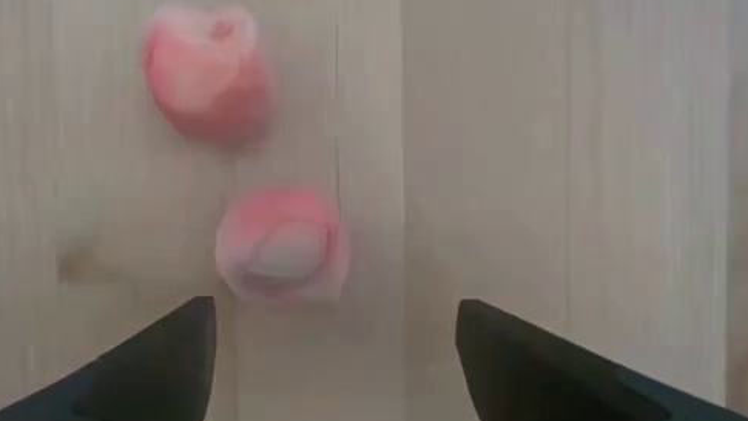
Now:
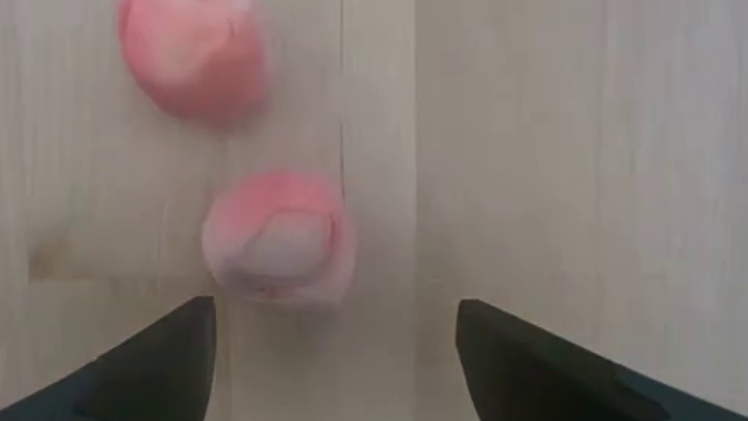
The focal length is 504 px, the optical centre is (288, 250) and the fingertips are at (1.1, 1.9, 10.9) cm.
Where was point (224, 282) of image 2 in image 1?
[233, 285]
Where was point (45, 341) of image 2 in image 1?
[70, 341]
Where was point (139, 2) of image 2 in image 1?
[163, 43]
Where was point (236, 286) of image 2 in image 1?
[243, 287]
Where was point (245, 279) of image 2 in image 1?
[252, 282]
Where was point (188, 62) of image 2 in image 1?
[204, 94]
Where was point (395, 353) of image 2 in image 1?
[388, 350]
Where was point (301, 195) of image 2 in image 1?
[301, 206]
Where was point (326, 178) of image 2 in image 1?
[324, 190]
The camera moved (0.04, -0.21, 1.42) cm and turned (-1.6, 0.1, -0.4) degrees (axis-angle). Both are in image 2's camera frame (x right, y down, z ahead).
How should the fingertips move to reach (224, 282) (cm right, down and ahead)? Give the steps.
Match in image 1: (233, 285)
Lens distortion: small, but there's too little parallax to triangulate reliably
Depth: about 10.3 cm
Right of the camera = (x - centre x) * depth / focal length = (224 - 288) * 10.3 / 504 = -1.3 cm
Down from the camera = (y - centre y) * depth / focal length = (282 - 250) * 10.3 / 504 = 0.7 cm
From the fingertips = (right, down, depth) - fingertips = (-1.3, 0.7, 10.3) - (1.1, 1.9, 10.9) = (-2.4, -1.2, -0.6) cm
If I closed now, would that point be between the fingertips? maybe
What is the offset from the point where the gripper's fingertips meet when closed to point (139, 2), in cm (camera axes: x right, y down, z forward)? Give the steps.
Match in image 1: (163, 43)
Lens distortion: small
Without the rotation = (163, 43) rotated by (1.6, -0.1, 0.4) degrees = (162, 25)
Shift in x = 162 - 139 = 23 px
Pixels from centre = 162 - 288 = -126 px
Depth = (focal length * move right - pixels from centre * move ahead) / shift = (504 * 0.04 - (-126) * 1.42) / 23 = (20.16 - (-178.92)) / 23 = 199.08 / 23 = 8.7 cm
Right of the camera = (x - centre x) * depth / focal length = (139 - 288) * 8.7 / 504 = -2.6 cm
Down from the camera = (y - centre y) * depth / focal length = (2 - 250) * 8.7 / 504 = -4.3 cm
From the fingertips = (right, down, depth) - fingertips = (-2.6, -4.3, 8.7) - (1.1, 1.9, 10.9) = (-3.7, -6.2, -2.2) cm
If I closed now, would that point be between the fingertips? no
